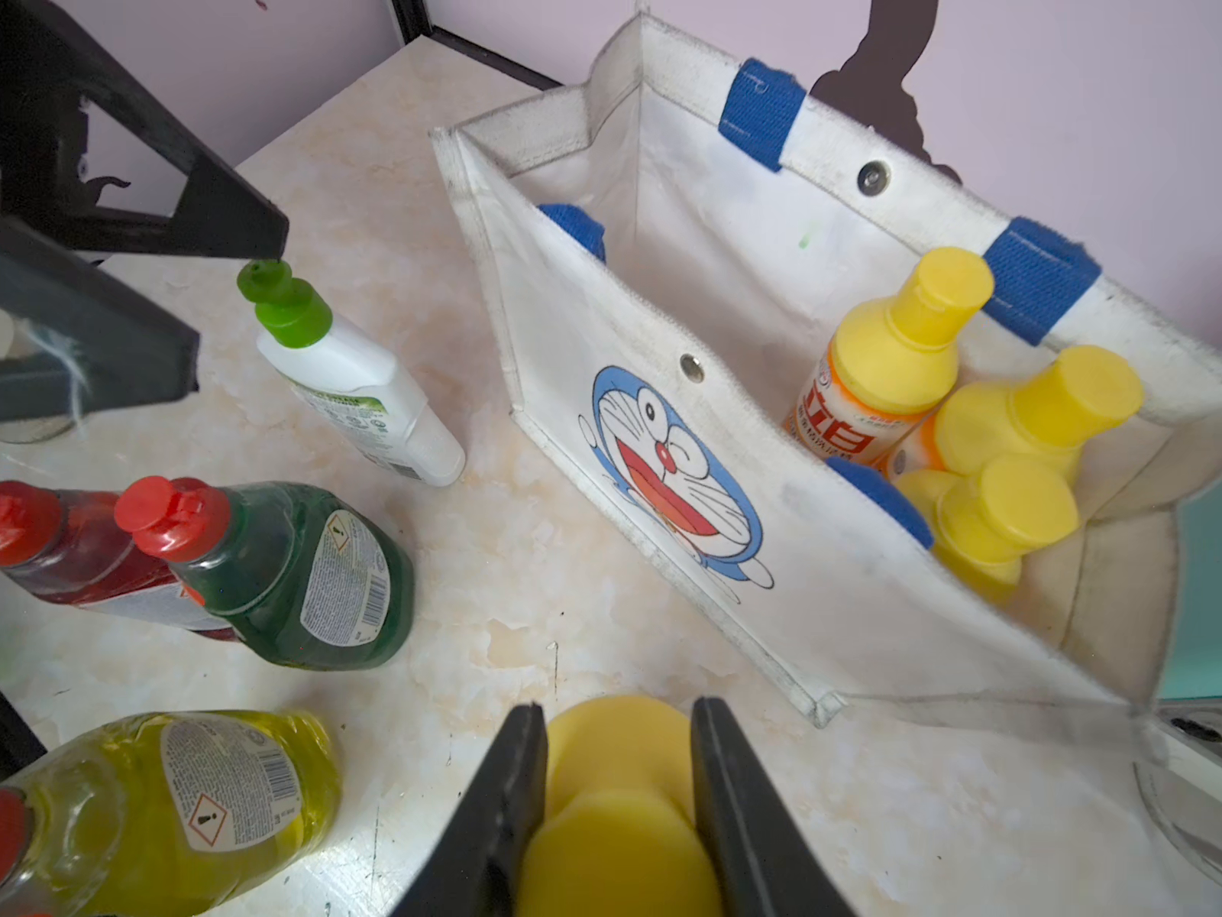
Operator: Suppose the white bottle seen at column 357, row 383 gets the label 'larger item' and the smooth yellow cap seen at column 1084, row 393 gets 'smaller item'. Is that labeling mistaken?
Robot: No.
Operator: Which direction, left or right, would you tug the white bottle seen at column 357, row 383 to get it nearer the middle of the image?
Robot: Right.
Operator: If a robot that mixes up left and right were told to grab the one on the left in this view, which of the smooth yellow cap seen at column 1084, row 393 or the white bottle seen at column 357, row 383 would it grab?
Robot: The smooth yellow cap.
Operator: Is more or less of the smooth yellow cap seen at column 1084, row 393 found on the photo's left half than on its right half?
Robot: Less.
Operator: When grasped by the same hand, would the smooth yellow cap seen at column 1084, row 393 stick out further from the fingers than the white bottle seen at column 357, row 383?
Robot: No.
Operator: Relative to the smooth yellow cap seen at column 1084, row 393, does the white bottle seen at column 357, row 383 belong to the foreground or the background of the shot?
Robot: The background.
